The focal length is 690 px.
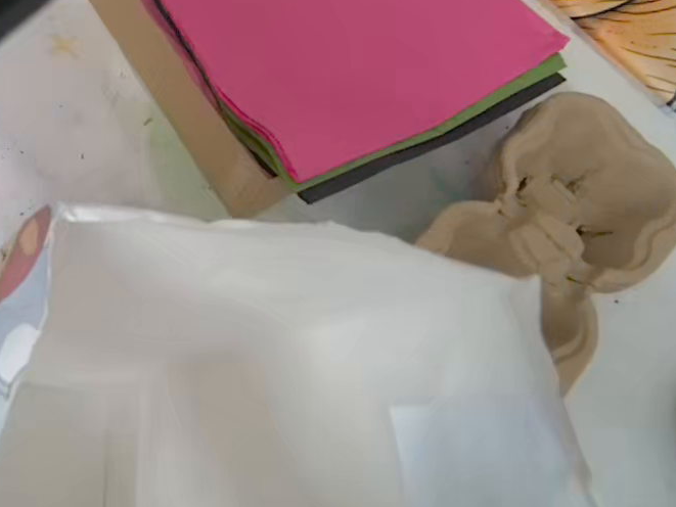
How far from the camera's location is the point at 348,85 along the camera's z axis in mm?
446

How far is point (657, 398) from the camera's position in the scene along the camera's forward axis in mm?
535

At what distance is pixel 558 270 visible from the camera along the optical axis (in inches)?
18.14

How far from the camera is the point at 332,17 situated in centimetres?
46.5

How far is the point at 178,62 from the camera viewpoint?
40.7 centimetres

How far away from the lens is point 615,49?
0.658 m

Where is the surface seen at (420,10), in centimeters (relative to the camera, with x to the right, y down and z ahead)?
(4.7, -14.7, 48.1)

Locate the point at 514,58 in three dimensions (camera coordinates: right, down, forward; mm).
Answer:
(97, -112, 475)

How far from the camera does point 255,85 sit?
1.393 ft

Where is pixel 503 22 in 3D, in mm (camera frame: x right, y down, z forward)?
(94, -136, 485)

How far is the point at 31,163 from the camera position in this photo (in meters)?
0.400

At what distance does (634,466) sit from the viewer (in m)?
0.510
